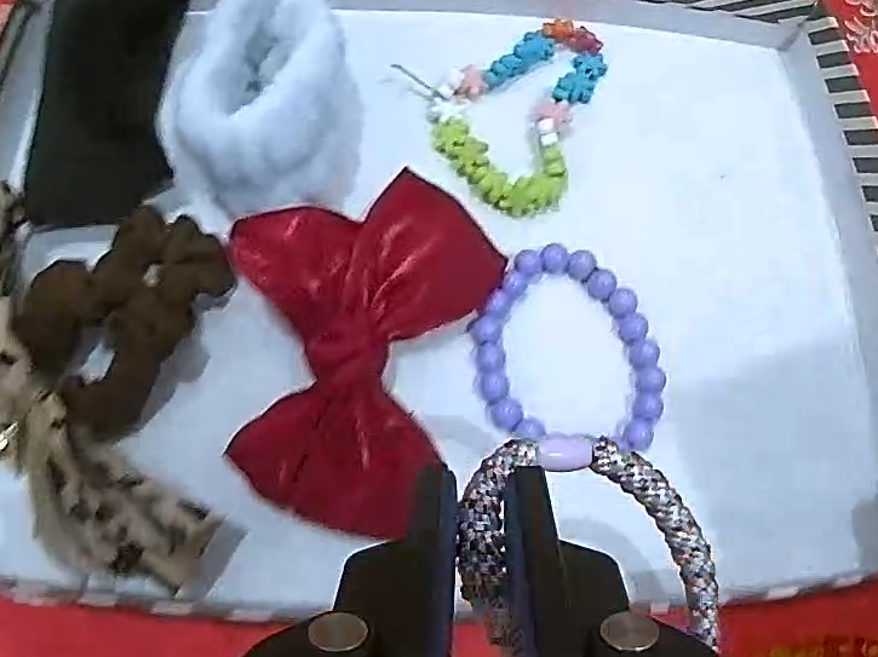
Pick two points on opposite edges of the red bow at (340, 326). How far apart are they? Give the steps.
Actual size ≈ 10.2 cm
Endpoints: (276, 504), (393, 180)
Size in the image = √((393 - 276)² + (504 - 180)²) = 344 px
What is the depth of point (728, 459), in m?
0.230
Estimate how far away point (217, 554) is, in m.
0.202
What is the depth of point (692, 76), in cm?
28.8
